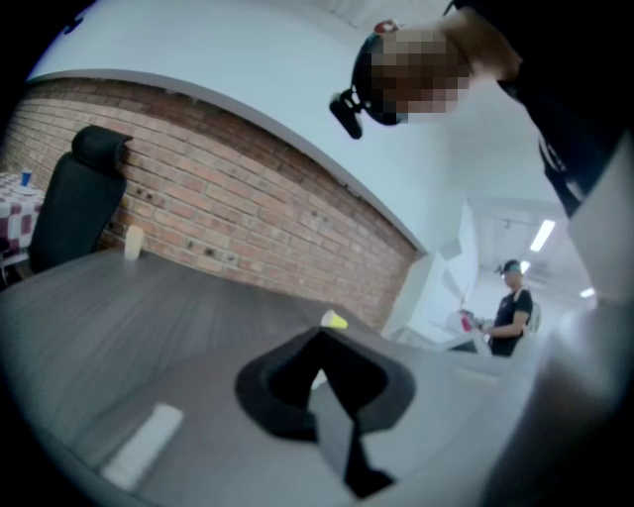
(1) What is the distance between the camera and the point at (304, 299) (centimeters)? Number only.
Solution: 73.0
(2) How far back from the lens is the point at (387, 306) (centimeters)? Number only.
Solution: 116.3
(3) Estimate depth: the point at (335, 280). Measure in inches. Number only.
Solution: 32.6
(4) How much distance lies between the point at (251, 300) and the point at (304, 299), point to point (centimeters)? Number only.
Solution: 30.4
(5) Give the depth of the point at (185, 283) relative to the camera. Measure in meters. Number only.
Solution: 0.370
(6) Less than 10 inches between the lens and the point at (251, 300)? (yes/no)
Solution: No
